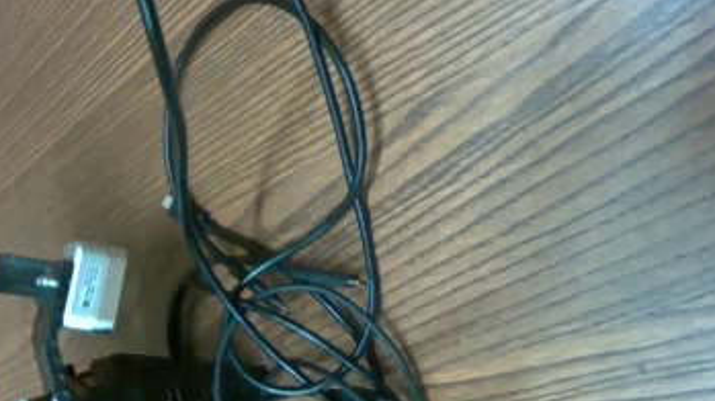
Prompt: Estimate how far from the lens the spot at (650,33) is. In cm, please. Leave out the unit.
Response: 24.3

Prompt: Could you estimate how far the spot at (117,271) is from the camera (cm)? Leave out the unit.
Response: 32.2

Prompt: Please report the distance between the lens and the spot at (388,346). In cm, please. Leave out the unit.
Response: 32.6

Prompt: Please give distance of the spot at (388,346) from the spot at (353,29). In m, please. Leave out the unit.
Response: 0.151

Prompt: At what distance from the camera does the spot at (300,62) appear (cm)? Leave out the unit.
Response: 32.2

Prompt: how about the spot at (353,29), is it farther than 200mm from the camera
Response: Yes.

